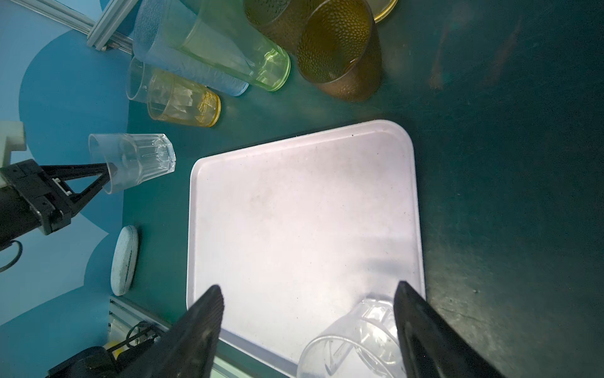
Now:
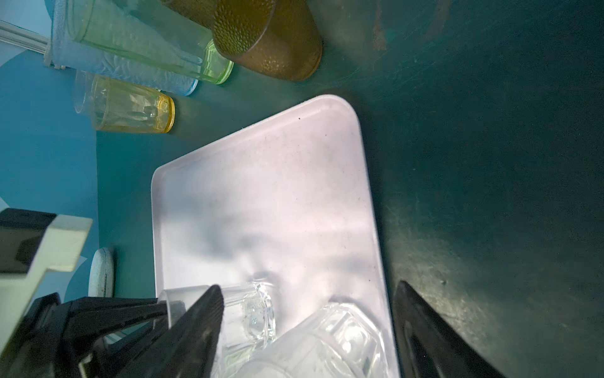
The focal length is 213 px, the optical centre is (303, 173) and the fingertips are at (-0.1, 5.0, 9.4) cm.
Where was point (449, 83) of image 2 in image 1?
[497, 127]
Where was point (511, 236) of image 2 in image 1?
[539, 260]
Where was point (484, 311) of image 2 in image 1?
[509, 318]
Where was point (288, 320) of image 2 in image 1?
[323, 310]
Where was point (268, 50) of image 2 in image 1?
[348, 80]
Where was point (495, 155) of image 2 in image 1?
[532, 193]
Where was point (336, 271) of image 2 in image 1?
[376, 272]
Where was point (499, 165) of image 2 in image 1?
[535, 202]
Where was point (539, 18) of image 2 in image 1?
[584, 87]
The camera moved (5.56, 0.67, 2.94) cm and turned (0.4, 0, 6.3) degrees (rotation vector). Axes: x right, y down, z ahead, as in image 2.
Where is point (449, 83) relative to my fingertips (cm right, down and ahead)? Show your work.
In image 1: (497, 127)
Lens distortion: small
Without the rotation = (497, 127) rotated by (-0.4, 0, -6.3) degrees = (491, 108)
Disparity in x = 491 - 449 = 42 px
Pixels from centre = 491 - 303 = 188 px
Depth = (focal length * move right - pixels from centre * move ahead) / disparity = (213 * 5.56 - 188 * 2.94) / 42 = (1184.28 - 552.72) / 42 = 631.56 / 42 = 15.0 cm
Right of the camera ≈ 10.3 cm
Down from the camera ≈ -5.9 cm
From the fingertips = (right, down, depth) - fingertips = (10.3, -5.9, 15.0) - (-0.1, 5.0, 9.4) = (10.4, -10.9, 5.6) cm
If I closed now, would that point be between the fingertips? no
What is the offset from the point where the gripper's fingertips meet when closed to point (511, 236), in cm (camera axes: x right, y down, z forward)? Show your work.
In image 1: (539, 260)
Lens distortion: small
Without the rotation = (539, 260) rotated by (-0.4, 0, -6.3) degrees = (548, 235)
Disparity in x = 548 - 511 = 37 px
Pixels from centre = 548 - 303 = 245 px
Depth = (focal length * move right - pixels from centre * move ahead) / disparity = (213 * 5.56 - 245 * 2.94) / 37 = (1184.28 - 720.3) / 37 = 463.98 / 37 = 12.5 cm
Right of the camera ≈ 12.2 cm
Down from the camera ≈ 3.5 cm
From the fingertips = (right, down, depth) - fingertips = (12.2, 3.5, 12.5) - (-0.1, 5.0, 9.4) = (12.3, -1.5, 3.1) cm
If I closed now, would that point be between the fingertips? no
